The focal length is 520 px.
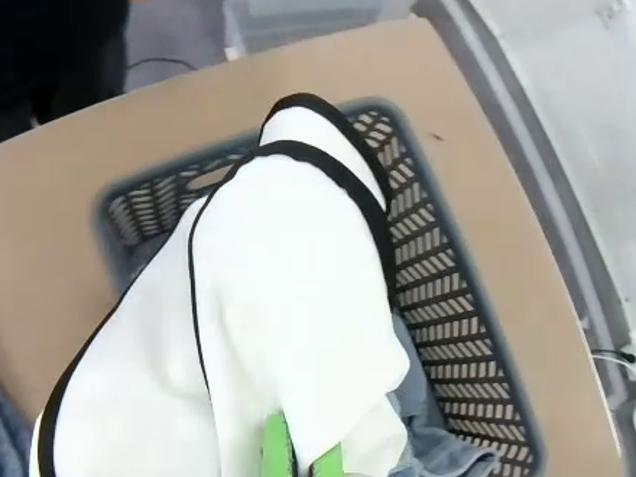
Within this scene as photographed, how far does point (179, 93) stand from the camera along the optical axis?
45.9 cm

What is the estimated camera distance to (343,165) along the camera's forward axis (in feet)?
0.554

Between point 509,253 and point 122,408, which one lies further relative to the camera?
point 509,253

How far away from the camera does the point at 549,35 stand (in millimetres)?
1504

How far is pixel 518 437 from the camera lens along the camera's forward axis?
351mm

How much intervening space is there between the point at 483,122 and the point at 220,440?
492 mm

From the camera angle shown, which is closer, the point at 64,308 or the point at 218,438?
the point at 218,438

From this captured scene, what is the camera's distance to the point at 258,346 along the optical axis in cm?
13.8

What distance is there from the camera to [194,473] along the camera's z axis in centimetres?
14.8

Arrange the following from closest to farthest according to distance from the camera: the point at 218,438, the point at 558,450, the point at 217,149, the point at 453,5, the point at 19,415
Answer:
the point at 218,438, the point at 217,149, the point at 19,415, the point at 558,450, the point at 453,5

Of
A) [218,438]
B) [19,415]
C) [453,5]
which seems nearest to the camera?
[218,438]

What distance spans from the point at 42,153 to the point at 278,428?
38.4 cm

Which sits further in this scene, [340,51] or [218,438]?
[340,51]

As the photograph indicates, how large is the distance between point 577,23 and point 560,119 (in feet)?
1.097

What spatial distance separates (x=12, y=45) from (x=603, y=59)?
1.524m

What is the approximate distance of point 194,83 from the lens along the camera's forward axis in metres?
0.464

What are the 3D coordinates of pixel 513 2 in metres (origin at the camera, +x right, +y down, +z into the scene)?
(0.671, -0.814, 1.581)

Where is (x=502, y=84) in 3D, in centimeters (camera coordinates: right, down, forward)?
(65.4, -55.2, 172.9)

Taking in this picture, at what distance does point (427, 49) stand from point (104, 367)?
0.504 metres

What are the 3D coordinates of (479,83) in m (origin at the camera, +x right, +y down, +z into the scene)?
(0.560, -0.544, 1.709)

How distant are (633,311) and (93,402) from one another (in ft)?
5.764

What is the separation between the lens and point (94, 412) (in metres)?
0.153

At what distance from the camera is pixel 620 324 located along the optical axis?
1.547 m
